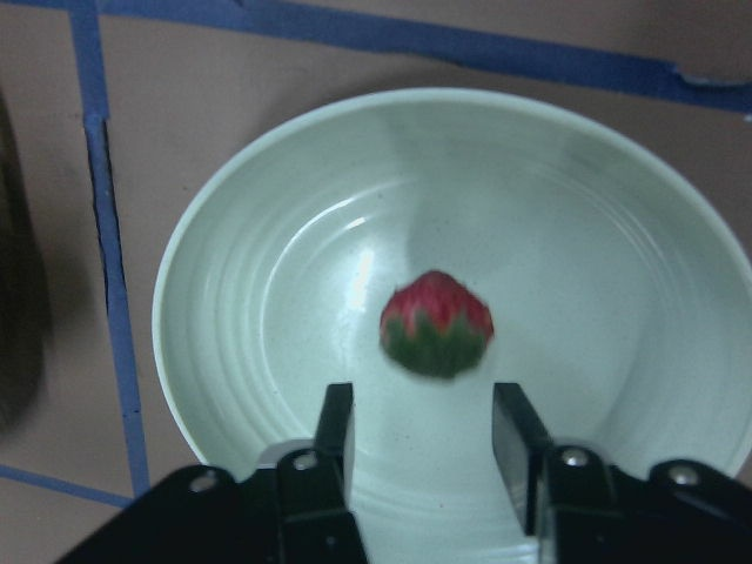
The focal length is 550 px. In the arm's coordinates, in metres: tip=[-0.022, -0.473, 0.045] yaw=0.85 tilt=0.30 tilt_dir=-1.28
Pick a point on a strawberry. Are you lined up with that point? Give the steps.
Strawberry: pixel (437, 328)
Where the gripper would land: (431, 372)
Gap right in the picture ≈ 0.002 m
Gap up in the picture ≈ 0.016 m
Picture right, in the arm's axes = (cos(yaw), sin(yaw)) = (cos(0.85), sin(0.85)) = (0.660, 0.751)
Picture up, in the arm's axes = (-sin(yaw), cos(yaw)) = (-0.751, 0.660)
Move = gap right × picture right + gap up × picture up = 0.002 × (0.660, 0.751) + 0.016 × (-0.751, 0.660) = (-0.011, 0.012) m
Target = tip + move = (-0.022, -0.473) + (-0.011, 0.012) = (-0.033, -0.461) m
Distance to move = √((-0.011)² + 0.012²) = 0.016 m
Lined up (within 0.02 m)? 0.016 < 0.02, so yes
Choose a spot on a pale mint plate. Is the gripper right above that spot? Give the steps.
Pale mint plate: pixel (612, 279)
Where the gripper would land: (431, 372)
Gap right in the picture ≈ 0.054 m
Gap up in the picture ≈ 0.029 m
Picture right, in the arm's axes = (cos(yaw), sin(yaw)) = (cos(0.85), sin(0.85)) = (0.660, 0.751)
Picture up, in the arm's axes = (-sin(yaw), cos(yaw)) = (-0.751, 0.660)
Move = gap right × picture right + gap up × picture up = 0.054 × (0.660, 0.751) + 0.029 × (-0.751, 0.660) = (0.014, 0.060) m
Target = tip + move = (-0.022, -0.473) + (0.014, 0.060) = (-0.008, -0.413) m
Distance to move = √(0.014² + 0.060²) = 0.062 m
Lined up (within 0.02 m)? 0.062 ≥ 0.02, so no
